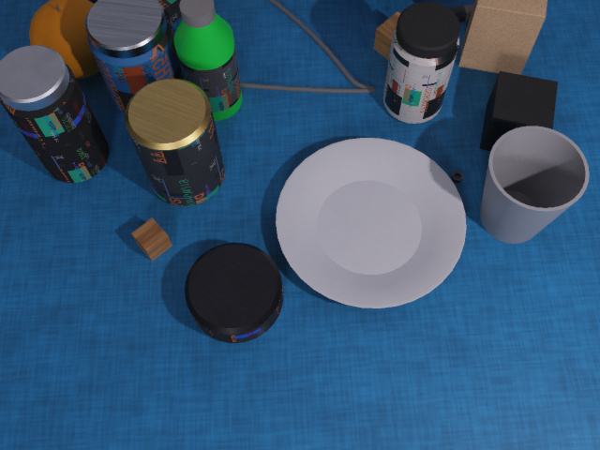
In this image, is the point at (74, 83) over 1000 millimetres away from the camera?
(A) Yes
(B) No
B

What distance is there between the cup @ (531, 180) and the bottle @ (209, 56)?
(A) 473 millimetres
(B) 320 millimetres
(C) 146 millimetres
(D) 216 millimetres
B

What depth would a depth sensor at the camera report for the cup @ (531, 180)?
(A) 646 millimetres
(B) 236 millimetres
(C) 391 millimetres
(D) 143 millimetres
A

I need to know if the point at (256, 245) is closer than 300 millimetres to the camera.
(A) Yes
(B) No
B

